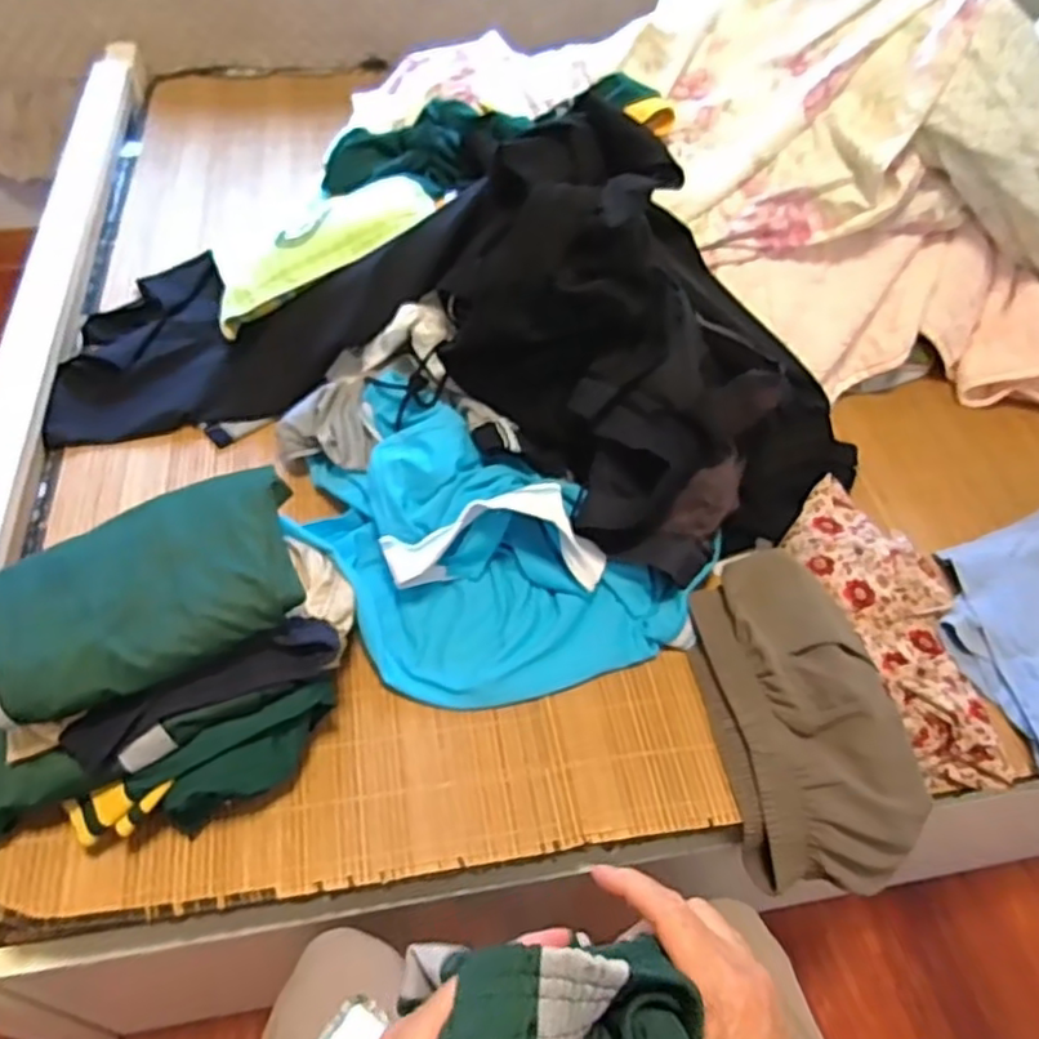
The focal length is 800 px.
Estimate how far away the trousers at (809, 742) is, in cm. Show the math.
Opposite edges: (761, 549), (856, 894)
Real size: about 33.9 cm
Size in the image = sqrt((856 - 761)^2 + (894 - 549)^2) = 358 px
Depth = focal length * real size / size in the image = 800 * 33.9 / 358 = 75.8 cm
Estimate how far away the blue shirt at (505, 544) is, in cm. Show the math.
Opposite edges: (363, 389), (688, 642)
Real size: about 41.9 cm
Size in the image = sqrt((688 - 363)^2 + (642 - 389)^2) = 412 px
Depth = focal length * real size / size in the image = 800 * 41.9 / 412 = 81.4 cm
